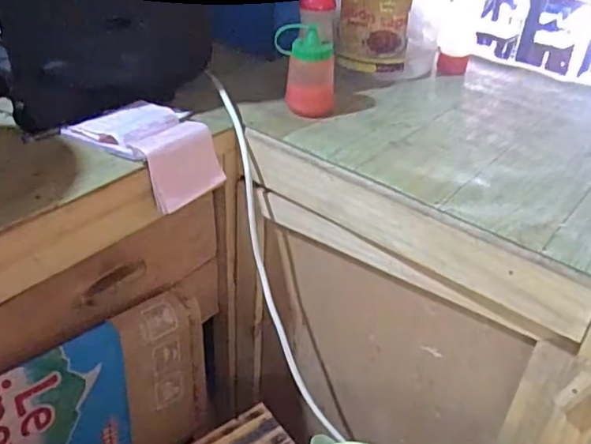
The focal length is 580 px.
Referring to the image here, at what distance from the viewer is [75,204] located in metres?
0.67

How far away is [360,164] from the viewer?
0.75 metres

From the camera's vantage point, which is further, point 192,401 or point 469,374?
point 192,401

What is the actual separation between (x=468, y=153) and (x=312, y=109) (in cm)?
23.4

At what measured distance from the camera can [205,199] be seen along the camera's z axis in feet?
2.91

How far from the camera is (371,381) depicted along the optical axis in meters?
0.91

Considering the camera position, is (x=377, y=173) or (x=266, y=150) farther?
(x=266, y=150)

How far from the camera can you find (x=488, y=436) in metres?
0.83

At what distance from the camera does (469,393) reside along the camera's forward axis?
819 millimetres

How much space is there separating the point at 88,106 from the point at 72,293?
10.54 inches

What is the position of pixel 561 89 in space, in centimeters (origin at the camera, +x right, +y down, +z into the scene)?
(44.9, -22.3, 98.1)

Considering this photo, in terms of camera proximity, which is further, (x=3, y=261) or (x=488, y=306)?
(x=488, y=306)

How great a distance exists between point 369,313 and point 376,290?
0.05m

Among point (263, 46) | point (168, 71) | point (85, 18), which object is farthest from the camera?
point (263, 46)

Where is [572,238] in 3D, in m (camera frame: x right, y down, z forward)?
(0.307, 0.019, 0.644)

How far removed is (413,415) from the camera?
895mm

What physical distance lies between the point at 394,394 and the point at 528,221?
1.207ft

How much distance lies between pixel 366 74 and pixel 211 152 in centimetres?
33.6

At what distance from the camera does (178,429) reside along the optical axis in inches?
34.59

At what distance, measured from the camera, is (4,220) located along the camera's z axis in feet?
2.05

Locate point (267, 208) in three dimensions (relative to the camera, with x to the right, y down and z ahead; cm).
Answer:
(-4.3, -2.1, 87.0)

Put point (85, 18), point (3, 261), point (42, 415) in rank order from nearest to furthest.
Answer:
point (3, 261)
point (42, 415)
point (85, 18)

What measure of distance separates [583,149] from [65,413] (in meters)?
0.77
